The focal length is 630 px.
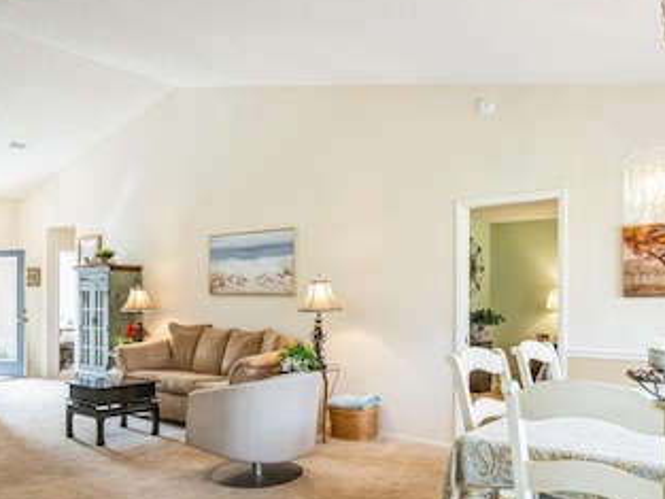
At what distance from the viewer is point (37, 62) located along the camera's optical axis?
6.26 meters

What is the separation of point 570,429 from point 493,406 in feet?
1.84

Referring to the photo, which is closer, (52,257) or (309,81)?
(309,81)

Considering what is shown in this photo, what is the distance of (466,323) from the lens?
5.05m

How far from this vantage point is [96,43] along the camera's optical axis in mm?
5615

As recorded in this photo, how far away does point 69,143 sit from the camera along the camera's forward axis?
8.64 m

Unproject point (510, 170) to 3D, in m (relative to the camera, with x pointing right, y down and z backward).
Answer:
(1.37, -0.59, -4.80)

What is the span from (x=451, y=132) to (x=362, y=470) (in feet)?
9.04

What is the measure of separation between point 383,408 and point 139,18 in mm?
3616

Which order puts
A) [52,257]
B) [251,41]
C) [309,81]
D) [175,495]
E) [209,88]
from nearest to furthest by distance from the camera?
1. [175,495]
2. [251,41]
3. [309,81]
4. [209,88]
5. [52,257]

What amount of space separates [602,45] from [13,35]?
4790 millimetres

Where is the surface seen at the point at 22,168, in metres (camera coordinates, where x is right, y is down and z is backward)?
(-4.40, -1.11, -9.36)

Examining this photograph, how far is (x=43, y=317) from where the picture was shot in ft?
32.6

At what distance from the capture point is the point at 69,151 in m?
8.99

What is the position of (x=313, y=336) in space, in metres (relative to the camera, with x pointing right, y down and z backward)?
(-0.17, 0.83, -5.83)

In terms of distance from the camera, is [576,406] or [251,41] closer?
[576,406]

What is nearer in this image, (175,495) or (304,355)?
(175,495)

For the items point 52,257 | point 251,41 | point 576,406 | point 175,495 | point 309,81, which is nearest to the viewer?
point 576,406

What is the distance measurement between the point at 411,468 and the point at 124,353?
3.63m

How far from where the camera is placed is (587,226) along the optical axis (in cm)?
436

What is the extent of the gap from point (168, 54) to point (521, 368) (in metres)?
4.22

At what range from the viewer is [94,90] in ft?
23.3

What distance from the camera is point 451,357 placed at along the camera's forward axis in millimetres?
2394
